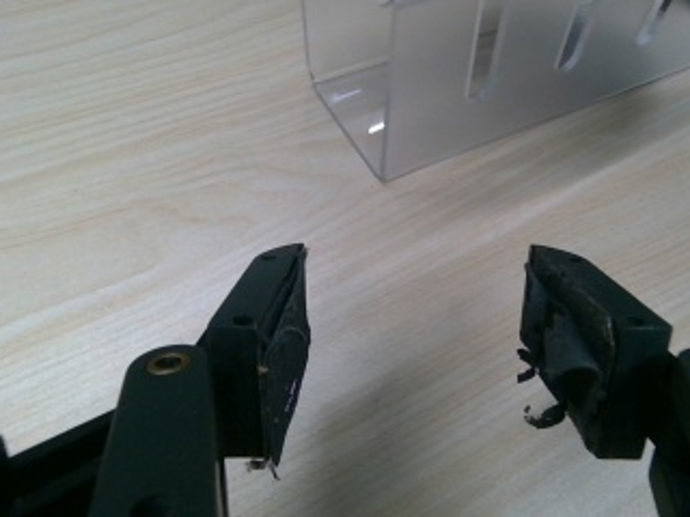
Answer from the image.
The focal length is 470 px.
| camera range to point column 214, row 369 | 7.5 cm |
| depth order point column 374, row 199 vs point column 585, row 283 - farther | point column 374, row 199 |
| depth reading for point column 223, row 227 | 16.9 cm |
